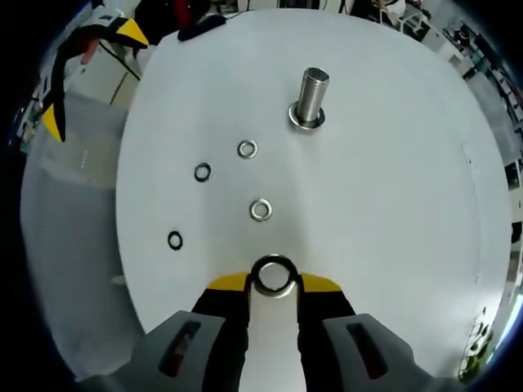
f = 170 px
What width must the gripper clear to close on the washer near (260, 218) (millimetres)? 19 millimetres
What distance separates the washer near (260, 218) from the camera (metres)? 0.150 metres
